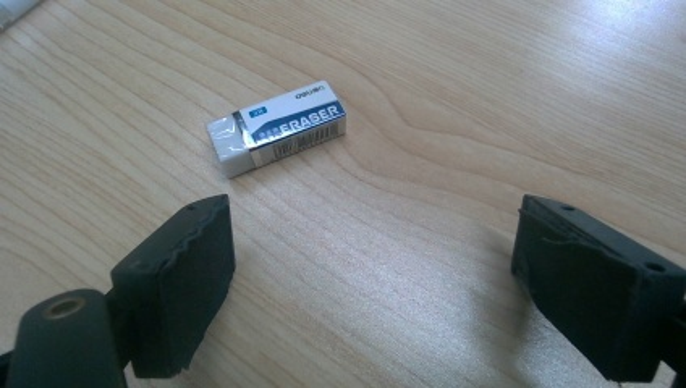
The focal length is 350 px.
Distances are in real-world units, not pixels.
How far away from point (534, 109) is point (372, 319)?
0.321ft

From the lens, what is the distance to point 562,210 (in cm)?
7.7

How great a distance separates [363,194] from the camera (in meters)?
0.115

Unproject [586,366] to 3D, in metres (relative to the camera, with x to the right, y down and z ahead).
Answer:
(0.064, 0.046, 0.092)

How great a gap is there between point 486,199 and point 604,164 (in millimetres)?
45

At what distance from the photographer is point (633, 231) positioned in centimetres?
10.8

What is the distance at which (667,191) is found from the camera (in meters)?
0.114

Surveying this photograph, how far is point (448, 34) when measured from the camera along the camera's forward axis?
15.0cm

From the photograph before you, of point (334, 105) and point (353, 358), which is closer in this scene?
point (353, 358)

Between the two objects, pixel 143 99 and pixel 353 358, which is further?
pixel 143 99

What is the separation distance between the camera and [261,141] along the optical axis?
0.113 metres

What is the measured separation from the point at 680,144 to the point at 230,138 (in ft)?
0.507

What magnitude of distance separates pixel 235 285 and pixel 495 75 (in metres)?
0.123

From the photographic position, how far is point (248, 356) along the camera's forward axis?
93 millimetres

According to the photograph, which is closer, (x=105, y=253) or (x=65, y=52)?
(x=105, y=253)

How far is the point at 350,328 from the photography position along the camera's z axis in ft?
0.313

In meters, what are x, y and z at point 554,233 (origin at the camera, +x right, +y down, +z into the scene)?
(0.045, 0.009, 0.074)
